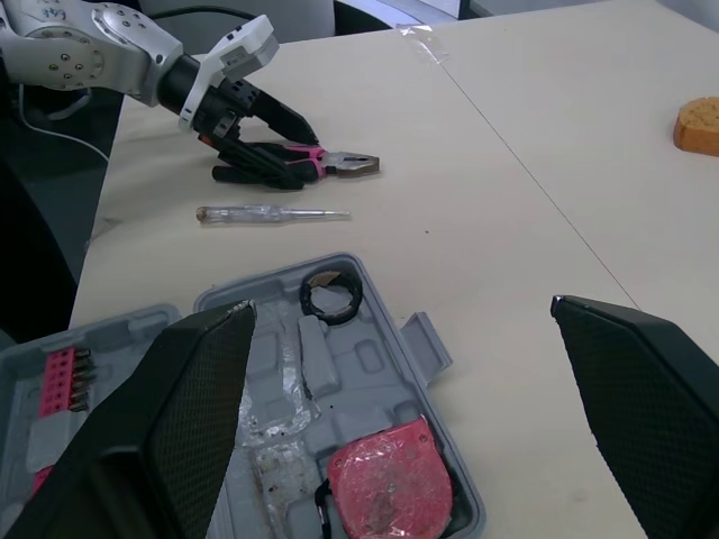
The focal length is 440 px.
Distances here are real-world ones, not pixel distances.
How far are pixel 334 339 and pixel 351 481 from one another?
0.100 metres

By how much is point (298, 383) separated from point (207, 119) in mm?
244

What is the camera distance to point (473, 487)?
24.8 centimetres

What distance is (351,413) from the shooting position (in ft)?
0.935

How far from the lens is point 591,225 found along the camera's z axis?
42.1 cm

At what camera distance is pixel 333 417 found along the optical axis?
28.4 cm

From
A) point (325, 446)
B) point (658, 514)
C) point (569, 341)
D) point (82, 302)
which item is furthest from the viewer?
point (82, 302)

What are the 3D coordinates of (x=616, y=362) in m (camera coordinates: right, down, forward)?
(0.045, 0.016, 0.077)

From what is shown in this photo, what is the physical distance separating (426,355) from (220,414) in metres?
0.250

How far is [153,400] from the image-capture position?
0.202ft

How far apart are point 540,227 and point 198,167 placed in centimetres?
36.0

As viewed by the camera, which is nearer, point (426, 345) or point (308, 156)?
point (426, 345)

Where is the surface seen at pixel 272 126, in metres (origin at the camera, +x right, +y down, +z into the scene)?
(-0.092, -0.148, 0.457)

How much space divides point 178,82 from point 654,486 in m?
0.422

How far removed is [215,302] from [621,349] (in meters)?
0.300

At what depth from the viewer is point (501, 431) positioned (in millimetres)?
290

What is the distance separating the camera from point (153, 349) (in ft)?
0.235

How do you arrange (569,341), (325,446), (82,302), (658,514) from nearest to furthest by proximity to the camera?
(658,514) → (569,341) → (325,446) → (82,302)

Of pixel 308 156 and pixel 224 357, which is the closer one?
pixel 224 357

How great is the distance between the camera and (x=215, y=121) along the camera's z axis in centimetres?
38.8

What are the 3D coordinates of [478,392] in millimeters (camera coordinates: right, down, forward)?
(81, 86, 308)

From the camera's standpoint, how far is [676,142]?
48.6 cm
